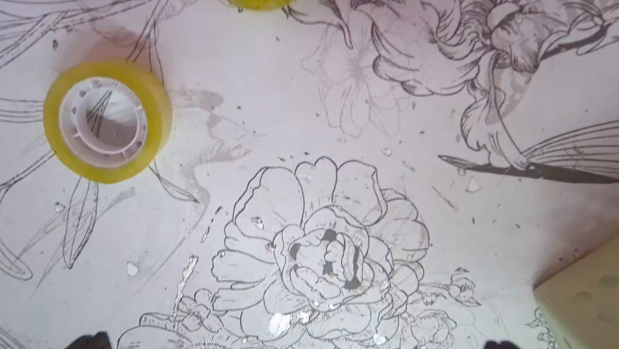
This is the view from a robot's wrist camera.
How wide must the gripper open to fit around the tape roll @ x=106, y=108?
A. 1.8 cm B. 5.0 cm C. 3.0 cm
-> B.
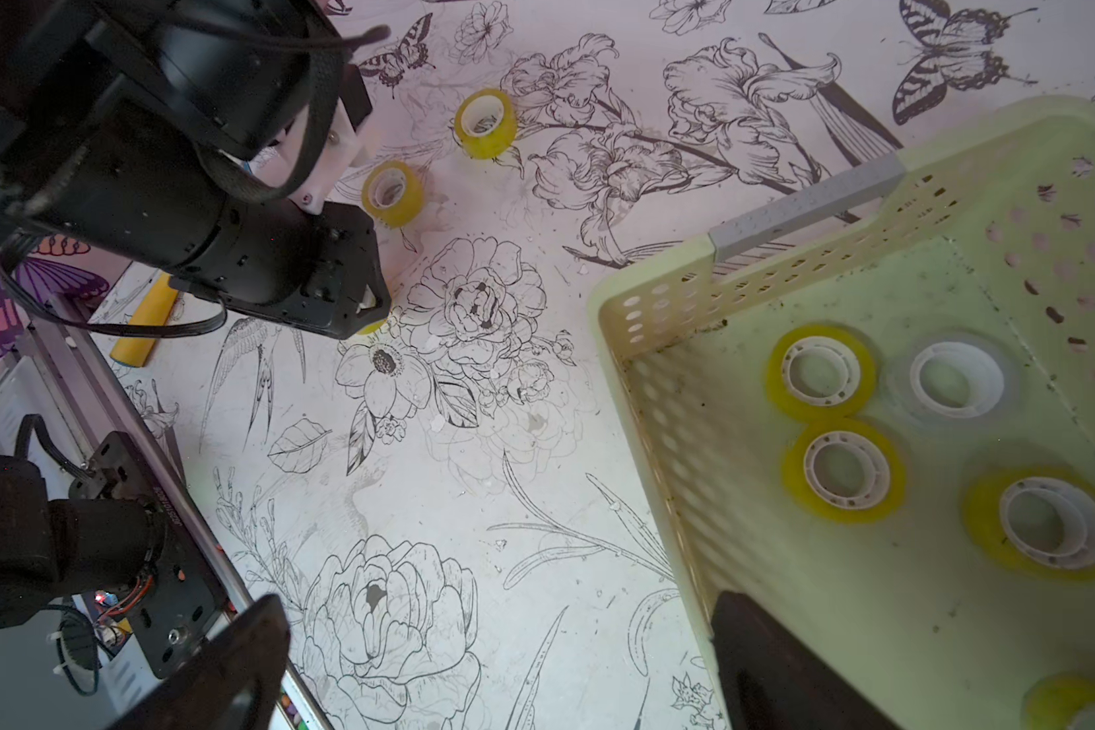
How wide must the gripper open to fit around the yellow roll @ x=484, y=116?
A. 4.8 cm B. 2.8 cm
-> A.
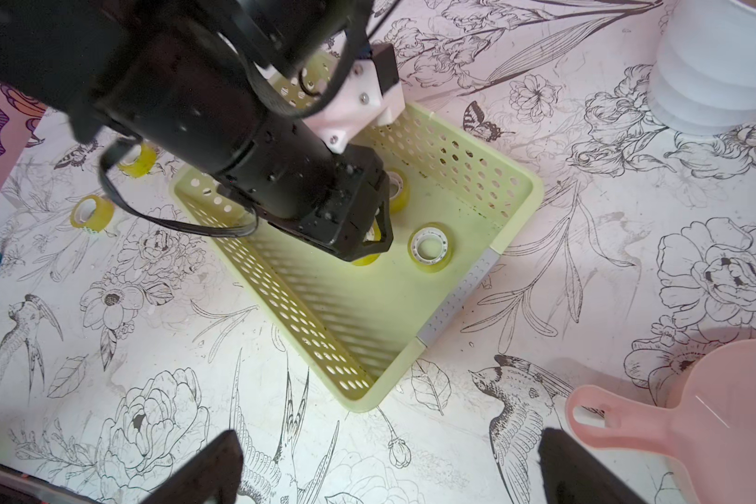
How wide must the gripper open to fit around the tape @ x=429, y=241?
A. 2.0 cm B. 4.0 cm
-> B.
